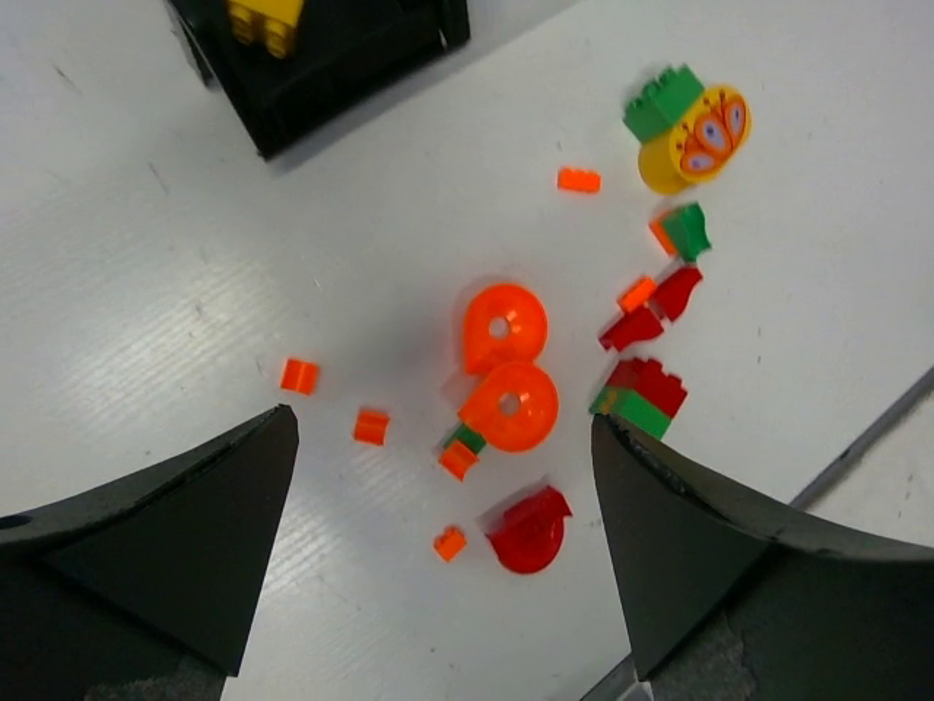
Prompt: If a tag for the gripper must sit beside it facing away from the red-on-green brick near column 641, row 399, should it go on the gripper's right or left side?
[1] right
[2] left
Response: 2

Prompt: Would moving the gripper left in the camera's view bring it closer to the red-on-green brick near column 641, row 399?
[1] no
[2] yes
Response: 1

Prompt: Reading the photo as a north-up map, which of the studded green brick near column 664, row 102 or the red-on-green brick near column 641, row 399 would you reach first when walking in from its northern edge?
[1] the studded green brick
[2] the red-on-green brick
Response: 1

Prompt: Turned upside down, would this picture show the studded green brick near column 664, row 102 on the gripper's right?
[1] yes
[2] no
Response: 2

